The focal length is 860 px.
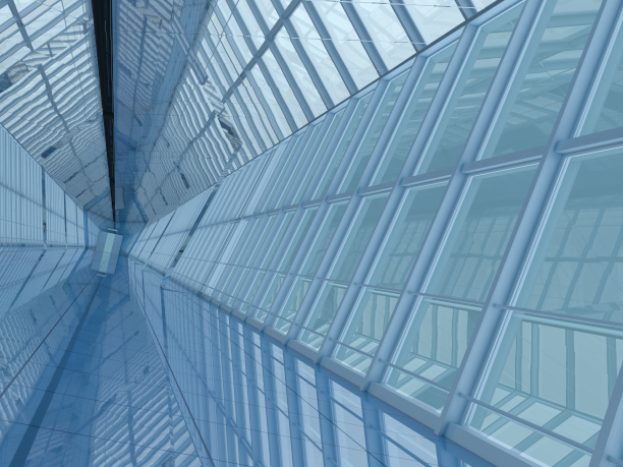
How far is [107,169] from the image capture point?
113 feet

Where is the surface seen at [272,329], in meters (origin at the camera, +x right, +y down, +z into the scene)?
(-0.61, 1.37, 14.15)

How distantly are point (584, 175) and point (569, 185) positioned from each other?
1370 millimetres

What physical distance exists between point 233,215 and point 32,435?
21.3 m

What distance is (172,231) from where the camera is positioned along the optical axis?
143ft

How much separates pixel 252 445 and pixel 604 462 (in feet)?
5.76

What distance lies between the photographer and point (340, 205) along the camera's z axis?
87.7ft

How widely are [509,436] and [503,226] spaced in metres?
6.86

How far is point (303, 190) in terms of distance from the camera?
97.3ft

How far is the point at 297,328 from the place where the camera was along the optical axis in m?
12.8

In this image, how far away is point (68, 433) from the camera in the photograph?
4.14 metres

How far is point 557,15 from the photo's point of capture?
126 feet

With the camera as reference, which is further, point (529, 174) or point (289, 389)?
point (529, 174)

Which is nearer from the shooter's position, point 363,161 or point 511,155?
point 511,155

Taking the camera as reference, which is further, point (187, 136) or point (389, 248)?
point (389, 248)

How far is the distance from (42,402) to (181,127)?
688 inches

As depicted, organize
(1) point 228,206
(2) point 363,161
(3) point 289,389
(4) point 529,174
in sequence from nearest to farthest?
(3) point 289,389 → (1) point 228,206 → (2) point 363,161 → (4) point 529,174

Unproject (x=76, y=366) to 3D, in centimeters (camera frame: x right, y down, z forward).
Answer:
(-158, 85, 623)

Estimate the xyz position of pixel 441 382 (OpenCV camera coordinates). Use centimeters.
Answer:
(388, 422, 2879)

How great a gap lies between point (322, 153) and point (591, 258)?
12.5 metres

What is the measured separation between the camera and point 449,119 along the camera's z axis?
31.3 m

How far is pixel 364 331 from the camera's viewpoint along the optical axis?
25.0 metres

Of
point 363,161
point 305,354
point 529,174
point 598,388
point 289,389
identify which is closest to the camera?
point 289,389
